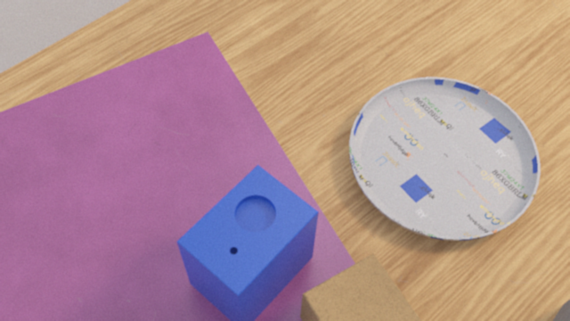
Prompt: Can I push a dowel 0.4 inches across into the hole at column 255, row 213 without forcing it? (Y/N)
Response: Y.

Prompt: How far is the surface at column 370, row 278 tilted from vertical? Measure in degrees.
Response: Approximately 90 deg.

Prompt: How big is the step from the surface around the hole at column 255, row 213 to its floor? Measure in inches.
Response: Approximately 0.2 inches.

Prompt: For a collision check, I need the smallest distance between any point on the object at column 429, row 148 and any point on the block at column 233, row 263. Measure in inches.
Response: Approximately 2.1 inches.

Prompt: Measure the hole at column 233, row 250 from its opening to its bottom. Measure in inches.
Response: Approximately 0.4 inches.

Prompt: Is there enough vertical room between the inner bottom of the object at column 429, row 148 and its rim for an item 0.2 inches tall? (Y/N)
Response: Y.

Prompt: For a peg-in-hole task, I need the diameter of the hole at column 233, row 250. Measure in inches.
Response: Approximately 0.2 inches.

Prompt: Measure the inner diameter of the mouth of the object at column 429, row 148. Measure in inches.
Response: Approximately 5.1 inches.

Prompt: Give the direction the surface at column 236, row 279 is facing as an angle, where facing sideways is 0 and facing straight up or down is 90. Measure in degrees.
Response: Approximately 90 deg.

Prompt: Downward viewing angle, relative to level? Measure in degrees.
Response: Approximately 59 deg.

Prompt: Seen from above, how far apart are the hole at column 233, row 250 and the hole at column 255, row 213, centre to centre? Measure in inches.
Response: Approximately 1.0 inches.

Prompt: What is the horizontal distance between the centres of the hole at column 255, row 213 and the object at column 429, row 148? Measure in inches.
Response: Approximately 5.8 inches.

